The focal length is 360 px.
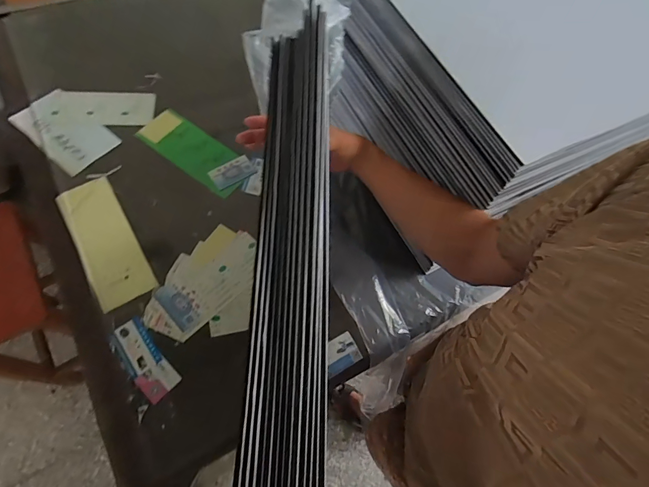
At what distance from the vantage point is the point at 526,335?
271 millimetres

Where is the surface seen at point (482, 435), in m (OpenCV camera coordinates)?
(0.129, 0.156, 0.291)

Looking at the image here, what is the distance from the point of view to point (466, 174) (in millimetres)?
481

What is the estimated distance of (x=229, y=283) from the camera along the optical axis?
658 millimetres

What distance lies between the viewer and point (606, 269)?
0.229 metres

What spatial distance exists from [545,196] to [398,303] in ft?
1.189

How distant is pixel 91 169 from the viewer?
726mm

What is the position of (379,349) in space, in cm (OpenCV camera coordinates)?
(9.7, 18.7, 63.1)

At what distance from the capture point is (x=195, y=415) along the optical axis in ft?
1.884

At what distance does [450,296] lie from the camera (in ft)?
2.249

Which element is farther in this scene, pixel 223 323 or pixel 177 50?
pixel 177 50

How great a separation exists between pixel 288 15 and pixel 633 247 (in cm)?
94.8

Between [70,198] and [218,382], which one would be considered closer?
[218,382]

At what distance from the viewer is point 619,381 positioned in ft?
0.642

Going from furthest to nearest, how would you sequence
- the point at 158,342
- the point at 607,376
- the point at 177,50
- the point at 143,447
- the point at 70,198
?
the point at 177,50
the point at 70,198
the point at 158,342
the point at 143,447
the point at 607,376

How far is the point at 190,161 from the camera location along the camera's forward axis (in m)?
0.756

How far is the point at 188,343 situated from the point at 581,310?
0.566 meters

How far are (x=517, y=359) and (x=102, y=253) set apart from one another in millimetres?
675

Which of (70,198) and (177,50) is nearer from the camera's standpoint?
(70,198)

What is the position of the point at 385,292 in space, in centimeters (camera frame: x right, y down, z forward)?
(11.3, 9.1, 65.7)

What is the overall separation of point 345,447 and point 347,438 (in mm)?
30

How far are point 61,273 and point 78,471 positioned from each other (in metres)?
0.954

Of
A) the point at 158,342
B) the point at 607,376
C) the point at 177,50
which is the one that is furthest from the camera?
the point at 177,50
